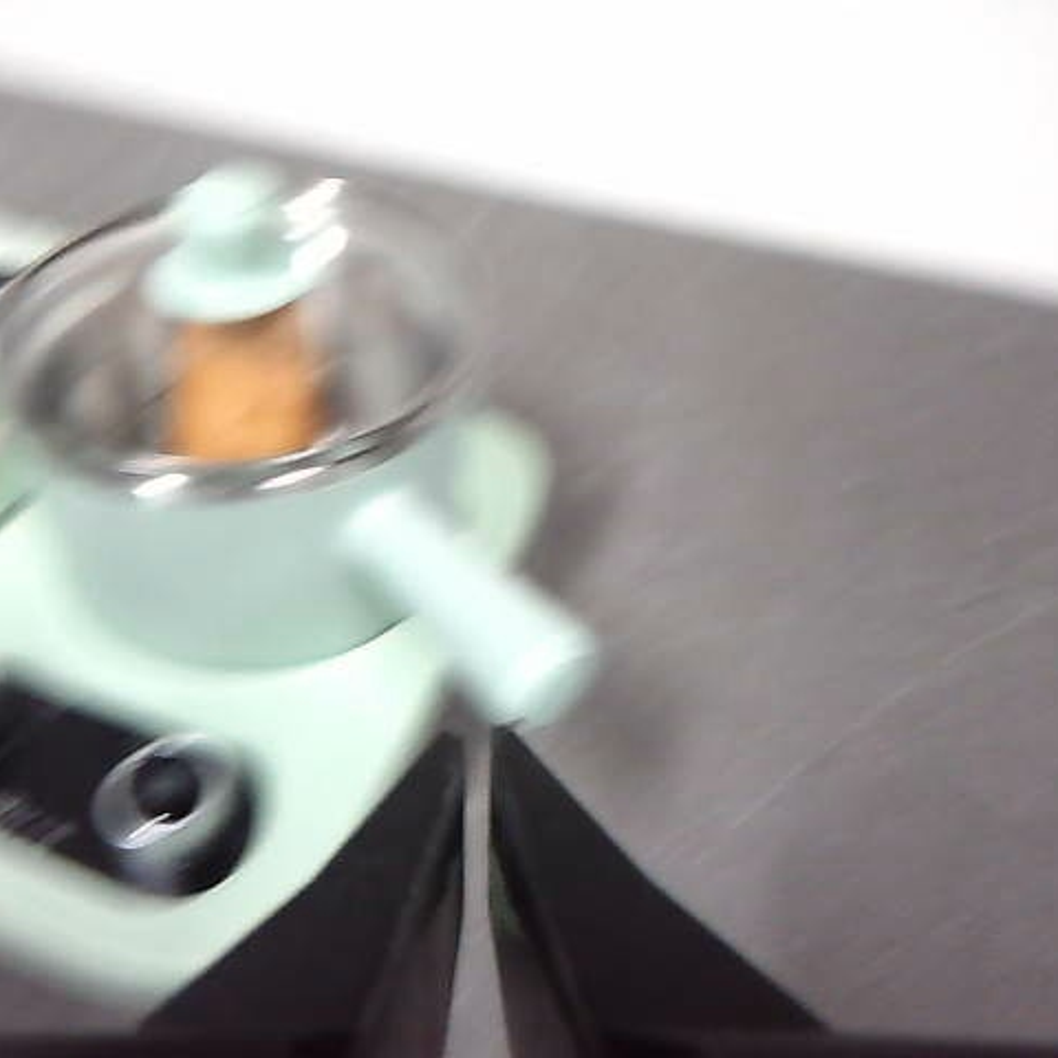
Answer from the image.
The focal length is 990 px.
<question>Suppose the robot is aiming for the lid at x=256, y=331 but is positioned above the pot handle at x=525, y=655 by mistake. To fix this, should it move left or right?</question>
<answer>left</answer>
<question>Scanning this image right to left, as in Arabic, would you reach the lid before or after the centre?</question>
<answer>after</answer>
